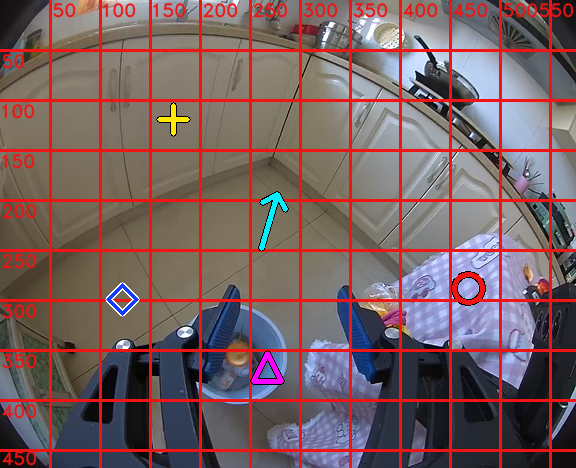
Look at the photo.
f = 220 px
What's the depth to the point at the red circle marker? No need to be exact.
23 centimeters
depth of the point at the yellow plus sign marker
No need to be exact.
65 centimeters
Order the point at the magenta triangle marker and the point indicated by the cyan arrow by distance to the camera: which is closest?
the point at the magenta triangle marker
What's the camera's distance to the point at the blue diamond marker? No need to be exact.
62 centimeters
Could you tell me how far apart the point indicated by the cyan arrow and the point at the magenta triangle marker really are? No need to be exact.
90 centimeters
